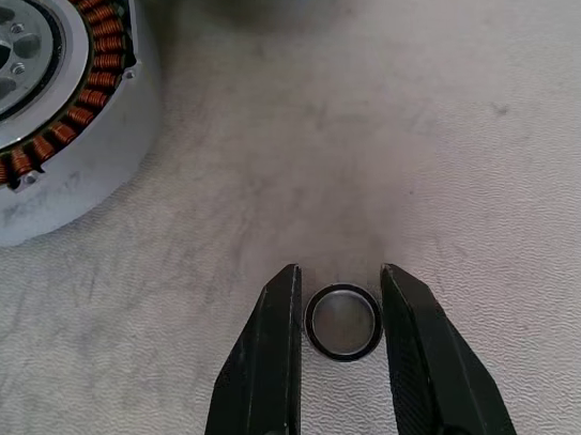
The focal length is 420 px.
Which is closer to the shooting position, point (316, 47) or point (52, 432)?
point (52, 432)

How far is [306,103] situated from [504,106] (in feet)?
0.204

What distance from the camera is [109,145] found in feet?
0.336

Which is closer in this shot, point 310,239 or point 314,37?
point 310,239

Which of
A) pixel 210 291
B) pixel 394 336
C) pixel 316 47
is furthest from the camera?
pixel 316 47

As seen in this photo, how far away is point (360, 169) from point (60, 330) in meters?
0.089

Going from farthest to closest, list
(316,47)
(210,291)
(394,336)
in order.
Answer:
(316,47)
(210,291)
(394,336)

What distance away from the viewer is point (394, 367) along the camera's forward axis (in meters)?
0.086

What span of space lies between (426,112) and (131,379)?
0.363 ft

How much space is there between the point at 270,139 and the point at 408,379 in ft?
0.251

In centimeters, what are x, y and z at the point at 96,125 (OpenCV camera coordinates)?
(-4.5, -2.1, 9.7)

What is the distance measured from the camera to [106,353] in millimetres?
102

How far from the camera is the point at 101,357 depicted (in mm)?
101

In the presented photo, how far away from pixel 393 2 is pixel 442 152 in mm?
60

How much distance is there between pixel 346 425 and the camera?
0.096 metres

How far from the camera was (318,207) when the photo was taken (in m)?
0.116

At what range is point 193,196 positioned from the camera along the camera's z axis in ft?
0.384

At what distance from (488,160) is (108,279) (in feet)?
0.364

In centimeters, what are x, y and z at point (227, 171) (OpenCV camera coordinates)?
(-1.8, -1.3, 12.0)

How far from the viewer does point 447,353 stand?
0.070 m

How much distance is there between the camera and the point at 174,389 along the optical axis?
9.9 centimetres

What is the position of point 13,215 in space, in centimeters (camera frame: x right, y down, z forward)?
(-6.3, 0.0, 9.5)

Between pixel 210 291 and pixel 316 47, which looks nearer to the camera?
pixel 210 291
